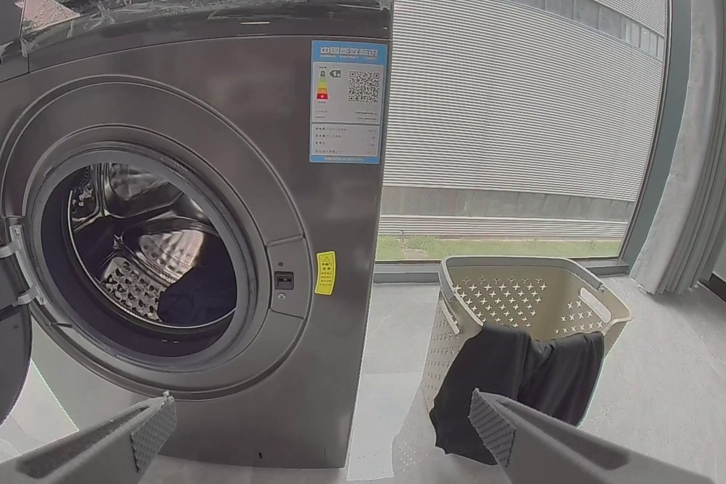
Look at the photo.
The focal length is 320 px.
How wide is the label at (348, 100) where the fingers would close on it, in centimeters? Roughly 6.6 cm.
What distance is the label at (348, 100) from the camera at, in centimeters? Estimated at 26.8 cm.
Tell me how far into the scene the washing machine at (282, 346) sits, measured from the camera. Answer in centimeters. Its depth is about 40.2 cm.
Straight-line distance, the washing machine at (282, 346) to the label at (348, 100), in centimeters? They're about 30.4 cm apart.
